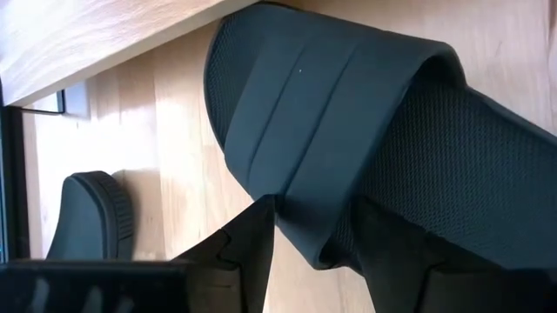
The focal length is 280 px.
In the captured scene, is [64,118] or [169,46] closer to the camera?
[169,46]

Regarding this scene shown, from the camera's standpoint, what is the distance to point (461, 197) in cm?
11.5

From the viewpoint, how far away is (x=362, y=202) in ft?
0.318

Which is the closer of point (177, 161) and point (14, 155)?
point (177, 161)

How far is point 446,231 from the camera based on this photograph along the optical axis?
117mm

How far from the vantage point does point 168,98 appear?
0.226 m

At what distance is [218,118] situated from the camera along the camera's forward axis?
0.157 metres

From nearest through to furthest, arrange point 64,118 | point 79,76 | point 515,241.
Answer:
point 515,241 < point 79,76 < point 64,118

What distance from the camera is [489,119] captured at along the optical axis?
11.0cm

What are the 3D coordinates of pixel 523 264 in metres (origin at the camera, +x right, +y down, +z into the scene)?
(0.094, 0.041, 0.108)

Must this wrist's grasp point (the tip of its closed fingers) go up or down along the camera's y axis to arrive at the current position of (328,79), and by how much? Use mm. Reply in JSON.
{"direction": "up", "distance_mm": 50}

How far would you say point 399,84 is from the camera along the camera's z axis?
0.095m

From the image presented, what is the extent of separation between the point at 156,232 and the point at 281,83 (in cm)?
18.3

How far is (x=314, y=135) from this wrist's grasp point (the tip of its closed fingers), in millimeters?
29

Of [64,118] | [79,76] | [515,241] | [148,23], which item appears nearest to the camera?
[515,241]

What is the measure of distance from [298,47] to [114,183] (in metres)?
0.204

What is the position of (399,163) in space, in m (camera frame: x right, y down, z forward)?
(0.052, 0.002, 0.124)

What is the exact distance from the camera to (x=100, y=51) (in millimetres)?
203

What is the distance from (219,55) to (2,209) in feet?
1.161

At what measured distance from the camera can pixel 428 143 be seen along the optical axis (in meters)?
0.119

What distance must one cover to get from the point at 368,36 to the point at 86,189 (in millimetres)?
242

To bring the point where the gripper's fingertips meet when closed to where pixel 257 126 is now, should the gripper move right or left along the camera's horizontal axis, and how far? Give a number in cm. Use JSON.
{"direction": "left", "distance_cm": 2.1}

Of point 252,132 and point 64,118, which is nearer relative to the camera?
point 252,132

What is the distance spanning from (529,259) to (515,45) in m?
0.094

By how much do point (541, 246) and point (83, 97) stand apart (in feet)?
1.166

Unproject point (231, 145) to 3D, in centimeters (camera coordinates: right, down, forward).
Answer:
(-2.4, -0.7, 13.7)

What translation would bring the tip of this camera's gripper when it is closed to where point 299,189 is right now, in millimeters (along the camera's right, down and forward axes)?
(-3, -7, 2)
